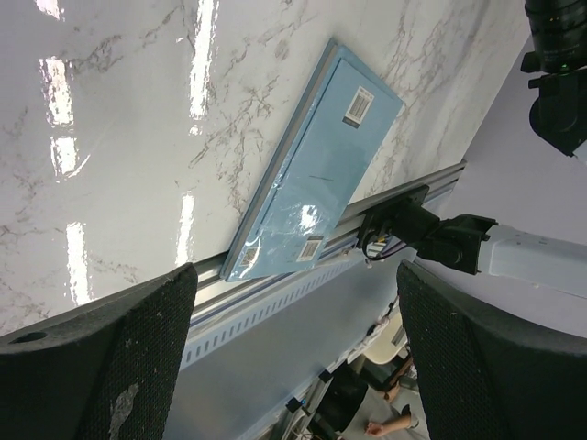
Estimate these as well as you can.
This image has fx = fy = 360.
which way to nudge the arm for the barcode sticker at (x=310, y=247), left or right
right
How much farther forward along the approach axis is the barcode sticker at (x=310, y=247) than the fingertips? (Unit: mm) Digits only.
154
